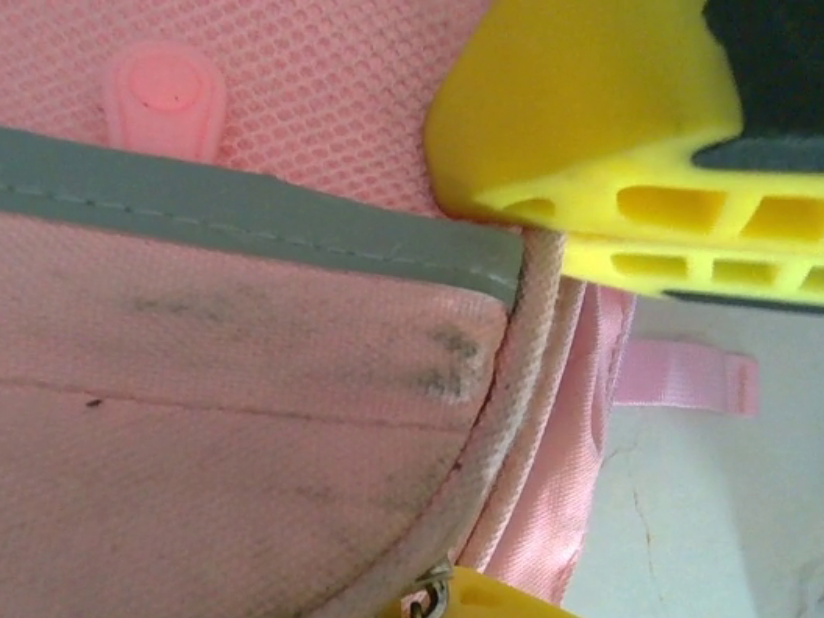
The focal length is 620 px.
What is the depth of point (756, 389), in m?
0.263
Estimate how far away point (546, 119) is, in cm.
6.2
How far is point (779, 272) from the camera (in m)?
0.071
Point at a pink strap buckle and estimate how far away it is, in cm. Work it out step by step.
Location: (665, 373)
Edge pixels: (686, 407), (692, 343)
Apparent span = √((692 - 686)² + (407 - 343)²) = 64 px
True span ≈ 2.7 cm
Distance = focal length · true span / apparent span = 620 · 2.7 / 64 = 26.2 cm
